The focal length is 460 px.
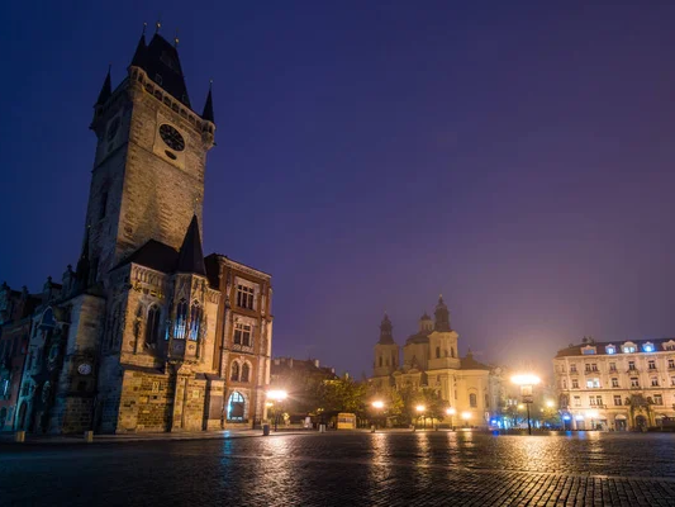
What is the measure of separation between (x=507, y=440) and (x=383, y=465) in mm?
15094

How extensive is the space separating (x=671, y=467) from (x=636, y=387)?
69.9 m

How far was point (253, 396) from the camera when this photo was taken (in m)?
41.6

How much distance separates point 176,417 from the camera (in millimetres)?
33198

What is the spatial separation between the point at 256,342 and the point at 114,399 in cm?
1414

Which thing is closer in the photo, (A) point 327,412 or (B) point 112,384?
(B) point 112,384

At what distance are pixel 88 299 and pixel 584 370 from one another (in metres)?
71.7

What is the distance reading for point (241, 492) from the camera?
8.09m

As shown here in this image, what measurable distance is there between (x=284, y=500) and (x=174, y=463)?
7090 mm

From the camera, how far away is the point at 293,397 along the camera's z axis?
57717mm

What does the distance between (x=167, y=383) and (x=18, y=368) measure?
2006cm

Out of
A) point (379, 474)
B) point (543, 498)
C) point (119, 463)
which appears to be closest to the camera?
point (543, 498)

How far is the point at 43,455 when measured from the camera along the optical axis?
15864 millimetres

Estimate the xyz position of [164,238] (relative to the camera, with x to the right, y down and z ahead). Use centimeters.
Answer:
(-1584, -132, 4221)

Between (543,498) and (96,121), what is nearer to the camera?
(543,498)

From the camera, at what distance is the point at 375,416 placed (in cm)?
6071

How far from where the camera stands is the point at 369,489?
26.9ft

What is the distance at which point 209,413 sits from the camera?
3647 cm

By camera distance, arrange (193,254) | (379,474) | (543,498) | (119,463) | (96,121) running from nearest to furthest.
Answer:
(543,498), (379,474), (119,463), (193,254), (96,121)

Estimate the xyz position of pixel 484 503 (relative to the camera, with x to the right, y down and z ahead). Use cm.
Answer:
(219, 373, 674)

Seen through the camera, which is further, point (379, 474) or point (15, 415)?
point (15, 415)

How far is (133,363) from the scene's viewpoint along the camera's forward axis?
108 feet

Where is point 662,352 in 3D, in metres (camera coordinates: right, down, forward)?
(49.52, 15.14, 67.94)
